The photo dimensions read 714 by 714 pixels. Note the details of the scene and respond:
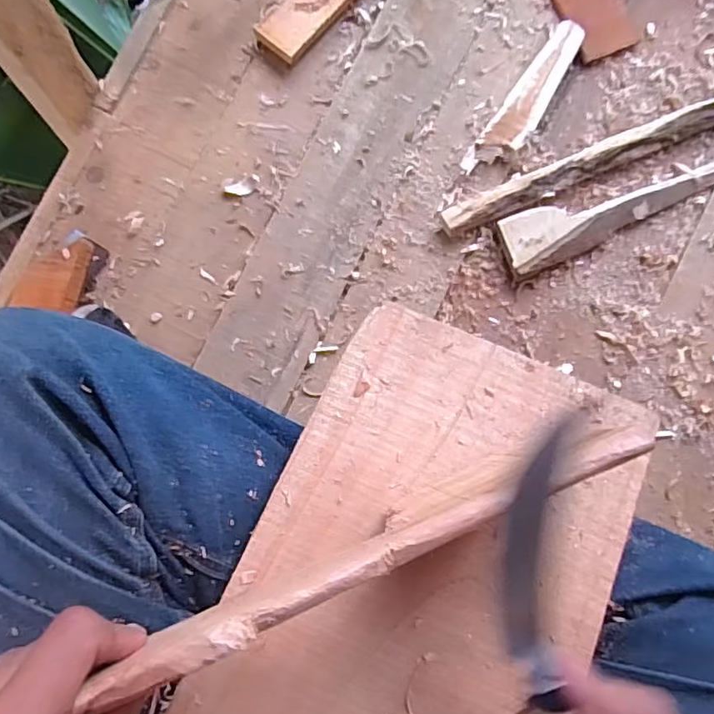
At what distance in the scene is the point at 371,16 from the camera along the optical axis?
1.882ft

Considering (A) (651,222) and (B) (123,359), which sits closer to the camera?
(B) (123,359)

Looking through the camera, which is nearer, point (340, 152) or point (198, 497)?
point (198, 497)

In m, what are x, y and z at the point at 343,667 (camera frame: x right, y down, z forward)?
(-0.007, 0.168, 0.287)

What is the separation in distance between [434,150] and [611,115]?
0.578 ft

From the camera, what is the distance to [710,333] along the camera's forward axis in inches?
20.90

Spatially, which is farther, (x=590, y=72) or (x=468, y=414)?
(x=590, y=72)

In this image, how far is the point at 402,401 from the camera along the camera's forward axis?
1.137 feet

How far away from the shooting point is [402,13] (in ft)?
1.875

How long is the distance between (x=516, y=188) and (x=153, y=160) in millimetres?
330

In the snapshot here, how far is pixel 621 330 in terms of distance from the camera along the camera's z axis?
1.748 ft

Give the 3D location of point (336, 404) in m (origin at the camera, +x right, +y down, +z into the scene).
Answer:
(-0.013, 0.030, 0.343)

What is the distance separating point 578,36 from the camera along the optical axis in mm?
561

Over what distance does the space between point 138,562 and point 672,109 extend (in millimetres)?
616

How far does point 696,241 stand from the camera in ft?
1.805

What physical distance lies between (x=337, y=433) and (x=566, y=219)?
326 millimetres

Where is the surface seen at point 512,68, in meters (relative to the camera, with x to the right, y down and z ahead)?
(0.147, -0.268, 0.571)

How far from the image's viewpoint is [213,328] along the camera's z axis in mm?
521

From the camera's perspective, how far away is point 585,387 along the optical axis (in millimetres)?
356

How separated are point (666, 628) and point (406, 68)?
51.2 cm

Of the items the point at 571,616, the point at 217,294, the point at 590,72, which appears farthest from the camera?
the point at 590,72

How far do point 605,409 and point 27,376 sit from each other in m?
0.322

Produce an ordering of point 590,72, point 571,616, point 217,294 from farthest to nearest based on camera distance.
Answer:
point 590,72, point 217,294, point 571,616
